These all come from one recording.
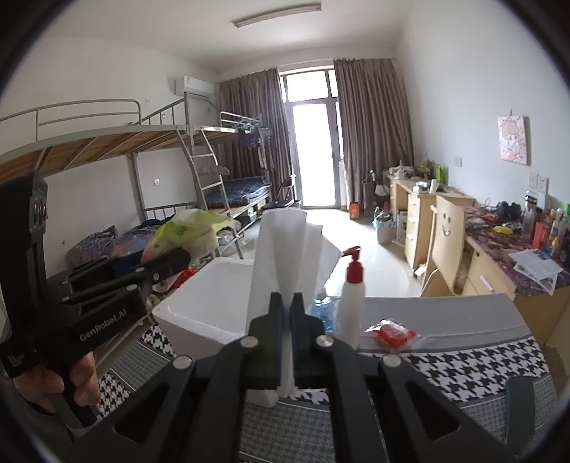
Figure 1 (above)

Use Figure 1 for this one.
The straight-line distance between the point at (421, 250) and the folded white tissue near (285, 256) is 1.854 meters.
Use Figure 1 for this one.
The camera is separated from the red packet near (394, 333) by 0.338 meters.
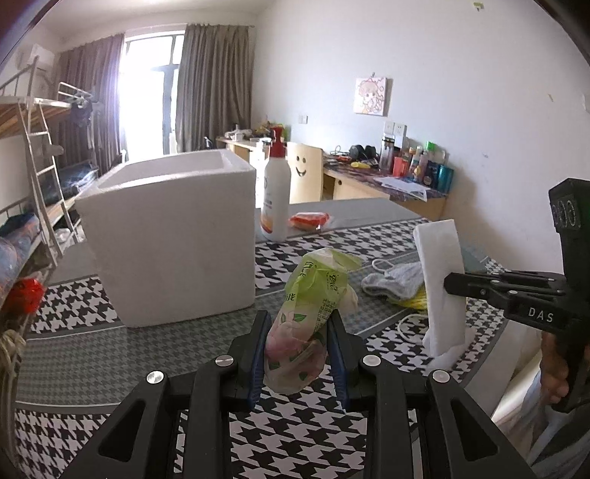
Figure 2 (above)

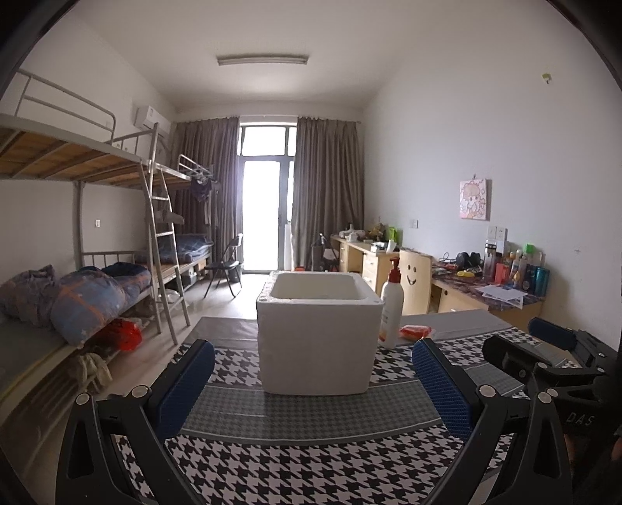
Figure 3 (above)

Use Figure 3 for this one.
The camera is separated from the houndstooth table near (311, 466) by 0.207 meters.
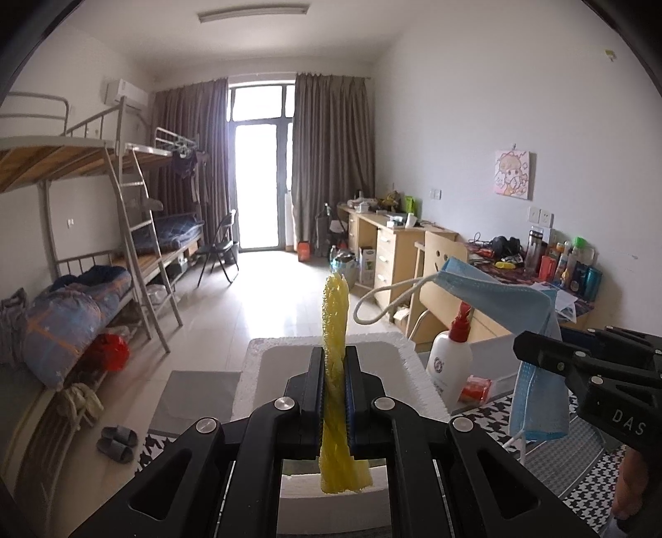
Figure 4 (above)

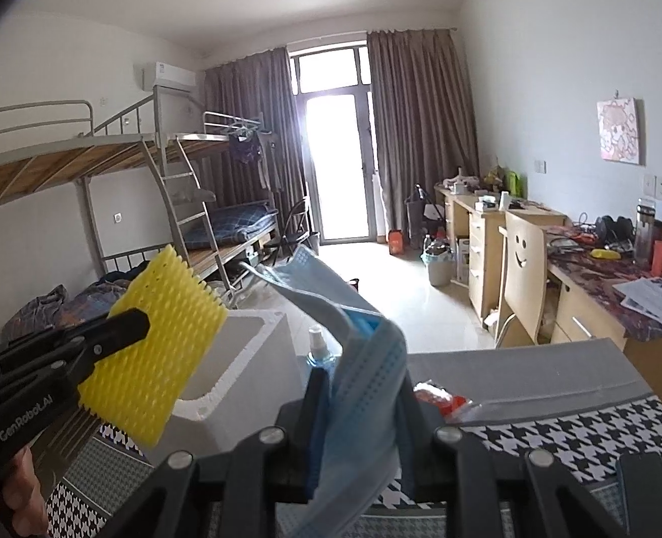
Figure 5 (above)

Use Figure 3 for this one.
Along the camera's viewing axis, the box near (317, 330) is 0.308 meters out.
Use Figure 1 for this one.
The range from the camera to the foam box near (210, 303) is 0.342 meters.
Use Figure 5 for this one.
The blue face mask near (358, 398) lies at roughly 0.096 meters from the camera.
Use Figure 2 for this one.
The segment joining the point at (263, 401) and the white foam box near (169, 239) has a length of 0.163 meters.
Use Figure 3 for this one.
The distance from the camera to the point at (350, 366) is 0.325 meters.
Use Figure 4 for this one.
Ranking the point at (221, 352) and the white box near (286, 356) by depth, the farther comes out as the point at (221, 352).
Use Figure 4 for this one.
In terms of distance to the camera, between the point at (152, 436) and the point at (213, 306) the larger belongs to the point at (213, 306).
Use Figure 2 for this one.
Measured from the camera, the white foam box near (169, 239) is 0.184 meters away.
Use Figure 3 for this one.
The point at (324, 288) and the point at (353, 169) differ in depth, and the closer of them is the point at (324, 288).
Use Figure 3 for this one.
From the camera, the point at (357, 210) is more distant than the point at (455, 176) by 2.251 meters.
